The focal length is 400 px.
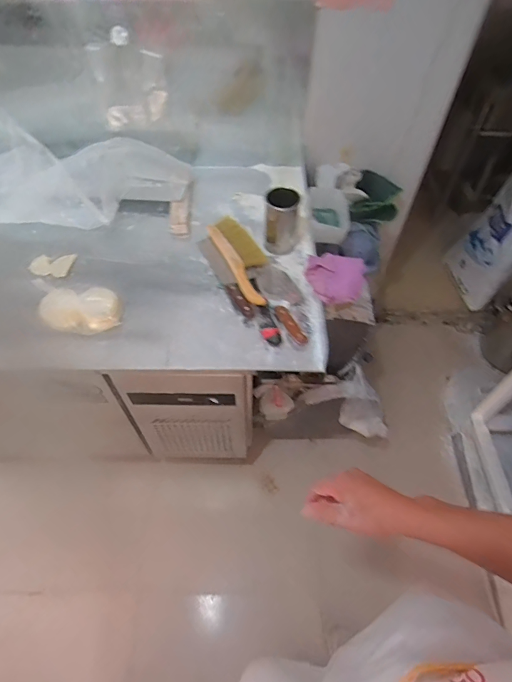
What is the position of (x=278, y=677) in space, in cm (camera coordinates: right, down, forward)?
(4.4, 66.0, 78.1)

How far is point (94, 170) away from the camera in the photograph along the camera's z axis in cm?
124.1

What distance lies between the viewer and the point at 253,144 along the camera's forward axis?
54.34 inches

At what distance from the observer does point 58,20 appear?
102.9 cm

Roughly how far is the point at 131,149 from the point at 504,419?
1.823 meters

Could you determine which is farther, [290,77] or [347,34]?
[347,34]

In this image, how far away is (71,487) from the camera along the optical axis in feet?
4.988

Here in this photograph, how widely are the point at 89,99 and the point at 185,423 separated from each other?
1.028 m

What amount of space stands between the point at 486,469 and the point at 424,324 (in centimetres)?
86.9

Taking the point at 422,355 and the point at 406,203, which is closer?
the point at 406,203

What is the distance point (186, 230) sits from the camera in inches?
47.05

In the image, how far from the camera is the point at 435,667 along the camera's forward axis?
0.435 m

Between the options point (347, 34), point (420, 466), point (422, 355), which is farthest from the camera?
point (422, 355)

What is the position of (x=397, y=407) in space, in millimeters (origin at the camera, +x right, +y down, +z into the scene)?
(660, 312, 1861)

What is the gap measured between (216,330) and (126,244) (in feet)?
1.422

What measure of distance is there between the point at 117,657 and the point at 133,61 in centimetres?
182.7

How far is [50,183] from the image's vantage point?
1221mm

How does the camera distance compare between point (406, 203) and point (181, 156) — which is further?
point (406, 203)

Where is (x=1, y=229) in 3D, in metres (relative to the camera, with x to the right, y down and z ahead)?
(-0.742, -0.324, 1.161)

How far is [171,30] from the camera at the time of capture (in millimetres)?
1099

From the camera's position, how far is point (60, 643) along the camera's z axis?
1283mm

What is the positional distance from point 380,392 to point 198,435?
0.990 m

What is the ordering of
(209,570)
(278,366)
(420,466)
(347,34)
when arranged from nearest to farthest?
(278,366) < (347,34) < (209,570) < (420,466)
